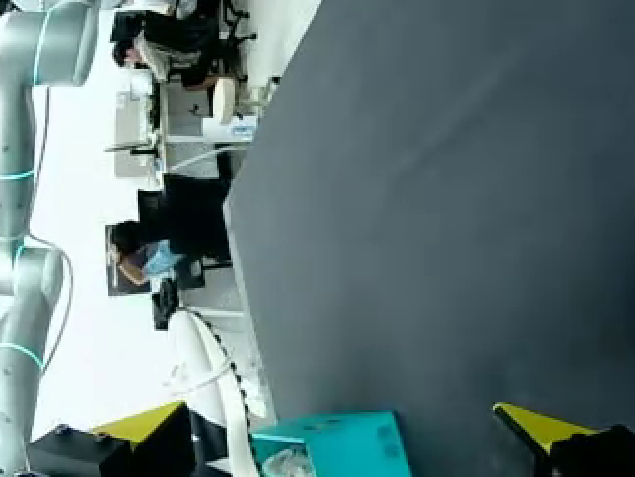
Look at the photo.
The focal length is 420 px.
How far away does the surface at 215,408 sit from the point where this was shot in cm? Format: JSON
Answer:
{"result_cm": 39.5}
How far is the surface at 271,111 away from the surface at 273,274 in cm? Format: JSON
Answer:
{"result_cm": 36.6}
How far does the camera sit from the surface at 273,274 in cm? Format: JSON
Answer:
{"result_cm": 93.8}
